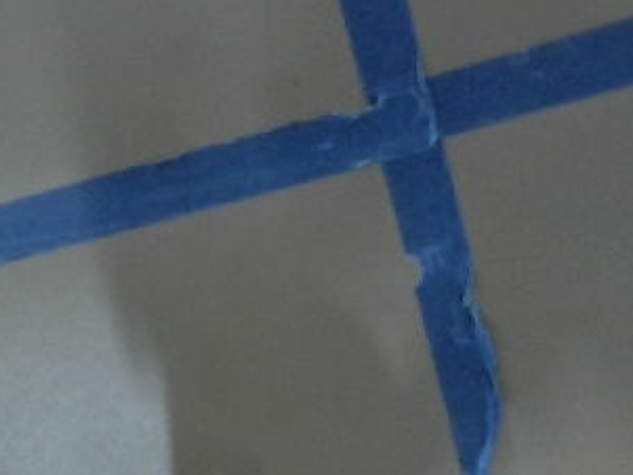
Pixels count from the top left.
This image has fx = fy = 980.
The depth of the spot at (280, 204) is 15.7 centimetres.
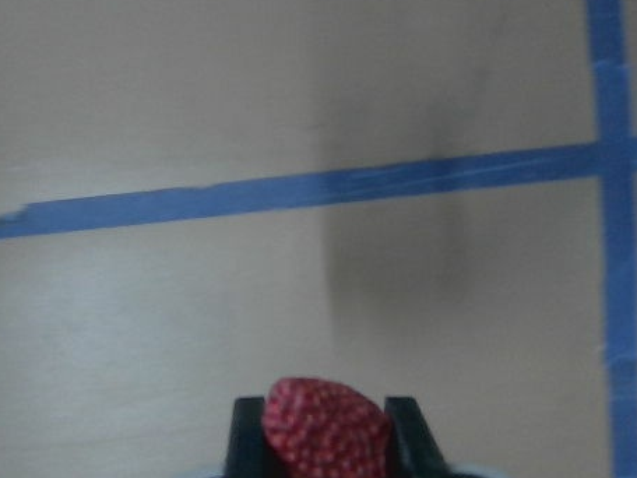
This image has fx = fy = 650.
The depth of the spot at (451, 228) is 19.6 centimetres.
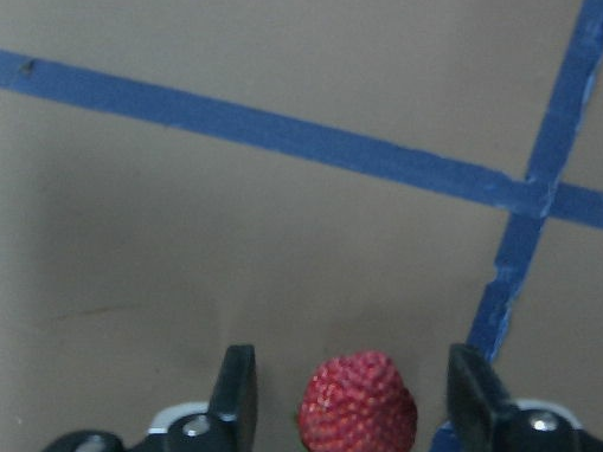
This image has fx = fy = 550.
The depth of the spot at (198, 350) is 16.2 centimetres.
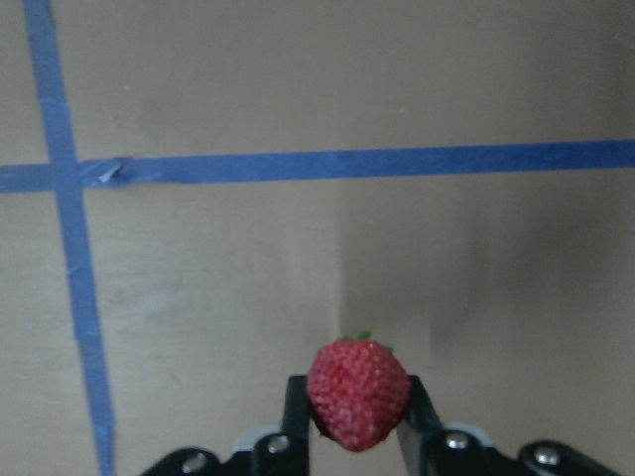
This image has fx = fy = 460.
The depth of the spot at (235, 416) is 18.7 centimetres.
